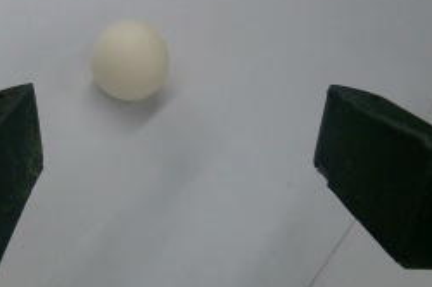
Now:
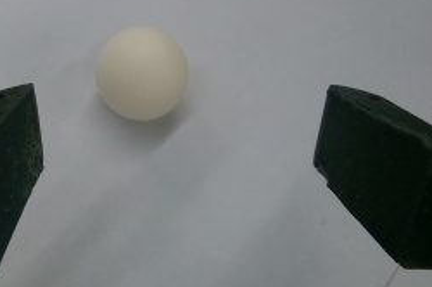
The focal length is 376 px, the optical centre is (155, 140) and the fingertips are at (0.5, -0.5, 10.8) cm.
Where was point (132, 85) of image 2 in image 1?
[121, 70]
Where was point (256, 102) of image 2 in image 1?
[235, 90]
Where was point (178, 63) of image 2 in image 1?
[161, 51]
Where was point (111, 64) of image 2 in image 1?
[103, 53]
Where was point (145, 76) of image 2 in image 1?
[133, 62]
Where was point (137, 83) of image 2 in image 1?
[126, 68]
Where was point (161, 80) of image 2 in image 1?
[147, 66]
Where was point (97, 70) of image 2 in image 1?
[92, 58]
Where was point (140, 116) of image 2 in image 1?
[131, 98]
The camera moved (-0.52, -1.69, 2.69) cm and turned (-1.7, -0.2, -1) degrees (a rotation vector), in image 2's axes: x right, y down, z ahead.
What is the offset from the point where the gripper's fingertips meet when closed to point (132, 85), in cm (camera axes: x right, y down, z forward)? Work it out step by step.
Same point in image 1: (121, 70)
Lens distortion: small
With the camera's turn undone = (121, 70) rotated by (1.7, 0.2, 1) degrees = (123, 58)
Shift in y = 58 - 85 = -27 px
Pixels from centre = 58 - 140 = -82 px
Depth = (focal length × move down - pixels from centre × move ahead) / shift = (376 × (-1.69) - (-82) × 2.69) / (-27) = (-635.44 - (-220.58)) / (-27) = -414.86 / (-27) = 15.4 cm
Right of the camera = (x - centre x) × depth / focal length = (132 - 155) × 15.4 / 376 = -0.9 cm
Down from the camera = (y - centre y) × depth / focal length = (85 - 140) × 15.4 / 376 = -2.3 cm
From the fingertips = (right, down, depth) - fingertips = (-0.9, -2.3, 15.4) - (0.5, -0.5, 10.8) = (-1.4, -1.8, 4.6) cm
Would closing now pinch that exact spot? no
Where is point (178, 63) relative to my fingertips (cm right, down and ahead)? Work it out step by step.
Same point in image 1: (161, 51)
Lens distortion: small
With the camera's turn undone = (161, 51) rotated by (1.7, 0.2, 1) degrees = (164, 39)
Shift in y = 39 - 63 = -24 px
Pixels from centre = 39 - 140 = -101 px
Depth = (focal length × move down - pixels from centre × move ahead) / shift = (376 × (-1.69) - (-101) × 2.69) / (-24) = (-635.44 - (-271.69)) / (-24) = -363.75 / (-24) = 15.2 cm
Right of the camera = (x - centre x) × depth / focal length = (178 - 155) × 15.2 / 376 = 0.9 cm
Down from the camera = (y - centre y) × depth / focal length = (63 - 140) × 15.2 / 376 = -3.1 cm
From the fingertips = (right, down, depth) - fingertips = (0.9, -3.1, 15.2) - (0.5, -0.5, 10.8) = (0.4, -2.6, 4.4) cm
Would closing now pinch that exact spot? no
